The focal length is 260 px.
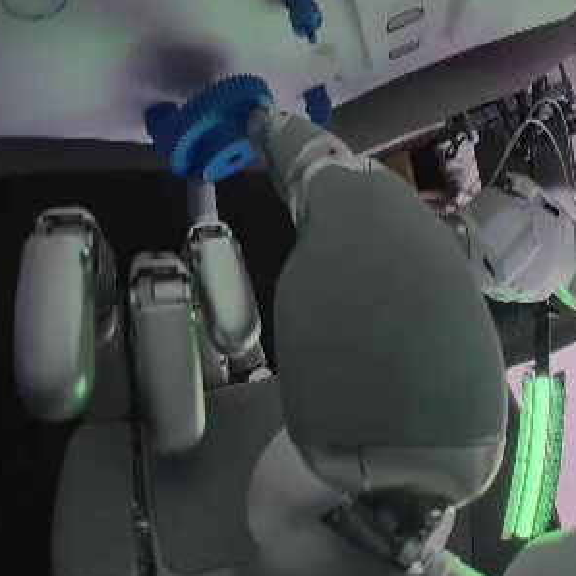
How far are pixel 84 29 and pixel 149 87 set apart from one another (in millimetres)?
53

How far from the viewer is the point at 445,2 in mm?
97

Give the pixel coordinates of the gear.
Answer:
(219, 130)

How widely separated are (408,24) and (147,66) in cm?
15.0

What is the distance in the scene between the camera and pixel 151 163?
20.8 centimetres

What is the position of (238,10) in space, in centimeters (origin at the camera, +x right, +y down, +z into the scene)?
(-2.0, -9.4, 8.4)

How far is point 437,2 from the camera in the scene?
0.096 meters

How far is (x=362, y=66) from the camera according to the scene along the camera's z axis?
0.168 meters

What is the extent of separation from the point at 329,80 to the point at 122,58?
0.506ft

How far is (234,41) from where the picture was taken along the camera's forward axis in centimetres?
10.2

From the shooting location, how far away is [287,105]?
198 millimetres

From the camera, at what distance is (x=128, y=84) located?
0.322 feet

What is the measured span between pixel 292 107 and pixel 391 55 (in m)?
0.092

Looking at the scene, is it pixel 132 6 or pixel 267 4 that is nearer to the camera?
pixel 132 6

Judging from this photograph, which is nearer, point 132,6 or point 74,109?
point 132,6

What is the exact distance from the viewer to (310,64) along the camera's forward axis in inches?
5.78

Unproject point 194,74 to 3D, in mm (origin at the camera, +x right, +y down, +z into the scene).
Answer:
(-51, -92, 115)
